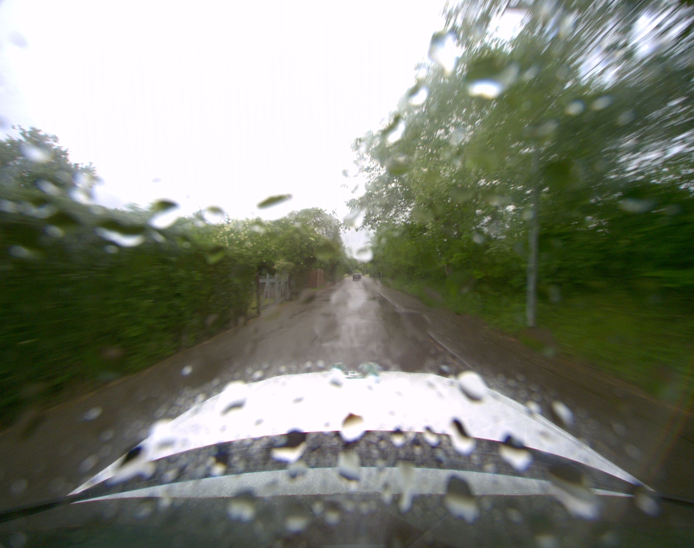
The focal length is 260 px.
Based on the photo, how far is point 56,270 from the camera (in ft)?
9.54

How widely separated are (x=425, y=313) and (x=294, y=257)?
8.74 metres

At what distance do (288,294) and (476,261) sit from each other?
30.6 feet

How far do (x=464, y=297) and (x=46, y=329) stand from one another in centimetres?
969

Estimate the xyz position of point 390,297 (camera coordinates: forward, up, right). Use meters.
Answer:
(15.30, -1.45, 2.26)

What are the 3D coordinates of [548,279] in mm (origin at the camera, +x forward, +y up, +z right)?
(5626, -149, 4254)

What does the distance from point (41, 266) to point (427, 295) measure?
12.5 m

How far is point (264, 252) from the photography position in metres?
15.9

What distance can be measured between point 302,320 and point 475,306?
17.4 ft

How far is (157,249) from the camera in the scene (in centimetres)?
437

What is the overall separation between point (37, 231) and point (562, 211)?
26.0ft

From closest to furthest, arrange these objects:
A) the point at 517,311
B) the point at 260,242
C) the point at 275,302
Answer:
the point at 517,311
the point at 275,302
the point at 260,242

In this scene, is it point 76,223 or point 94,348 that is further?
point 94,348

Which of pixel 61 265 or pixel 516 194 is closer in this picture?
pixel 61 265

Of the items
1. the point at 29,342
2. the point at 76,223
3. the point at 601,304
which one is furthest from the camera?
the point at 601,304

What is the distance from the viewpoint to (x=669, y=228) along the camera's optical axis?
317cm

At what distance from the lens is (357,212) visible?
11.4 metres

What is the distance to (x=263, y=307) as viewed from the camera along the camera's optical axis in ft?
31.9

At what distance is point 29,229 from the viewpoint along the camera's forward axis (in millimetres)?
2654

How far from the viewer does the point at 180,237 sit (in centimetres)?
494

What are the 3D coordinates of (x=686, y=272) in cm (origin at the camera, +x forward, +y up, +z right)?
(295, 0, 380)

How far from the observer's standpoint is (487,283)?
308 inches

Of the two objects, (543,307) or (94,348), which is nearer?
(94,348)
